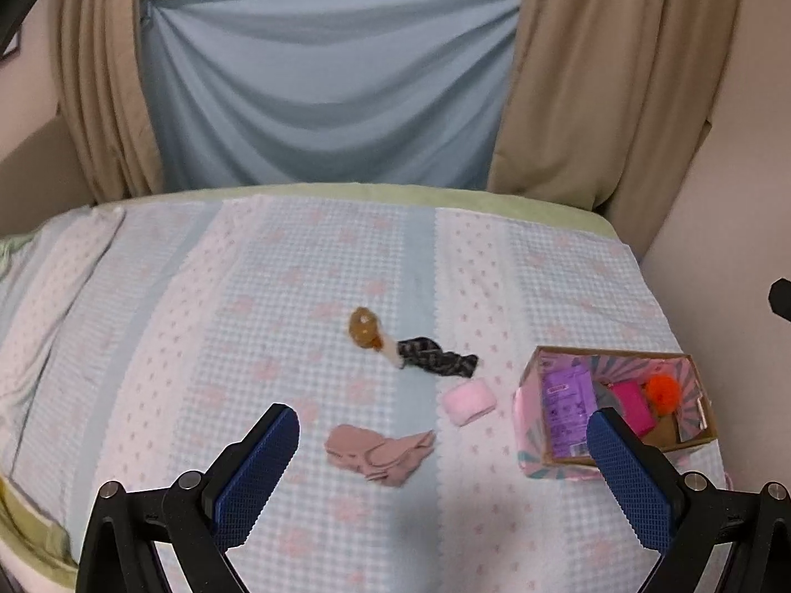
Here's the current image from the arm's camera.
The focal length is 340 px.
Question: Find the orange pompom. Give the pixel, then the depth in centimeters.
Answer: [662, 391], 49.7 centimetres

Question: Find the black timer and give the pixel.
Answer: not in frame

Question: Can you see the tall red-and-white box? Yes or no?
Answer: no

